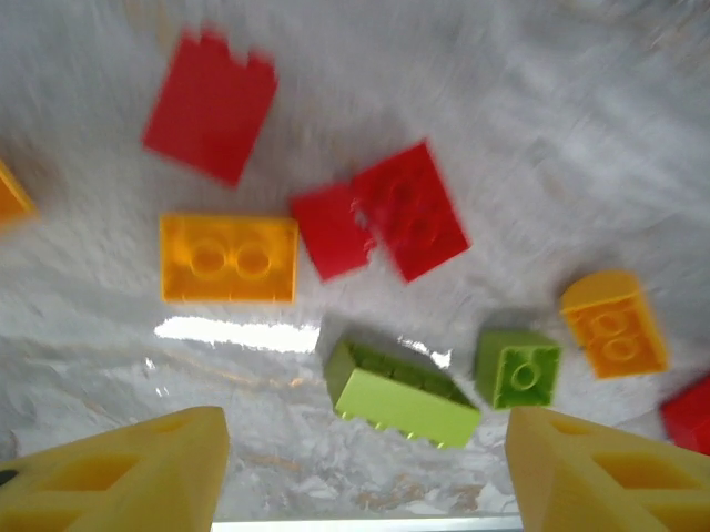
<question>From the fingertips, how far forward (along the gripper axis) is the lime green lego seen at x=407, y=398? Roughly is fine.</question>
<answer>67 mm.</answer>
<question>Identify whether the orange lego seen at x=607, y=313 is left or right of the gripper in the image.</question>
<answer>Right.</answer>
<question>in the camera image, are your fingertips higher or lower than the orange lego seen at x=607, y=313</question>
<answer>Lower.</answer>
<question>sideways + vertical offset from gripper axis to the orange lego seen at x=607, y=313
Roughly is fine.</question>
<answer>110 mm to the right and 32 mm down.</answer>
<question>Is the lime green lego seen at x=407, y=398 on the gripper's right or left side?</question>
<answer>Right.</answer>
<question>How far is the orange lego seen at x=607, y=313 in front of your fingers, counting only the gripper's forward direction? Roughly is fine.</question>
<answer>101 mm.</answer>
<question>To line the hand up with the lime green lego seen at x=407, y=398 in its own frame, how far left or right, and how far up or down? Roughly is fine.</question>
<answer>17 mm to the right and 52 mm down.</answer>
